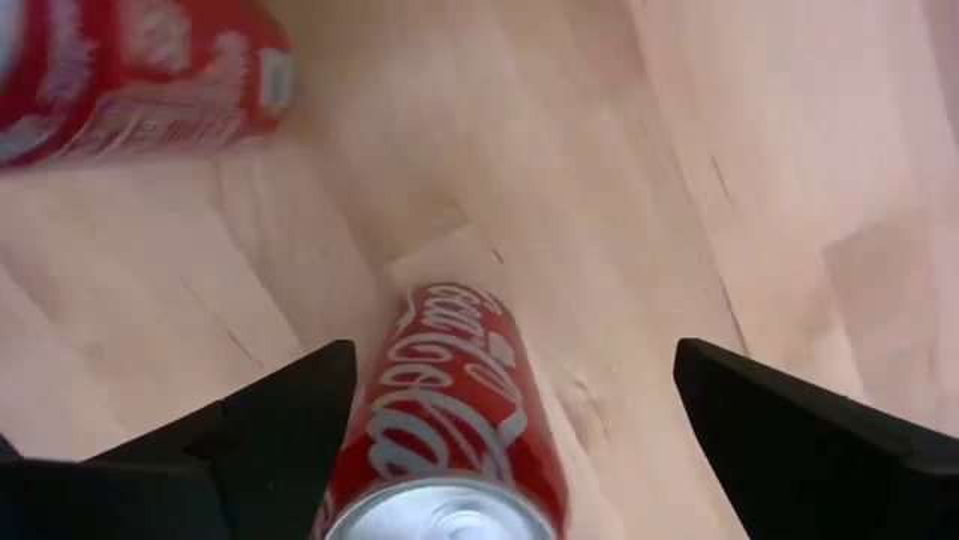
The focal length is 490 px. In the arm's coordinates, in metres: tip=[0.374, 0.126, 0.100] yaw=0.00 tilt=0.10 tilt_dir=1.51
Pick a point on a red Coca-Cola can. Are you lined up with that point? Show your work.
Red Coca-Cola can: pixel (448, 420)
Going straight down, the gripper lands at: (497, 252)
Offset right in the picture ≈ -0.016 m
Offset up in the picture ≈ -0.016 m
Picture right, in the arm's axes = (cos(yaw), sin(yaw)) = (cos(0.00), sin(0.00)) = (1.000, 0.000)
Picture up, in the arm's axes = (-sin(yaw), cos(yaw)) = (0.000, 1.000)
Move = offset right · picture right + offset up · picture up = -0.016 · (1.000, 0.000) + (-0.016) · (0.000, 1.000) = (-0.016, -0.016) m
New position = tip + move = (0.374, 0.126) + (-0.016, -0.016) = (0.358, 0.110) m
Length of the move = √((-0.016)² + (-0.016)²) = 0.023 m
Lined up (within 0.02 m)? 0.023 ≥ 0.02, so no
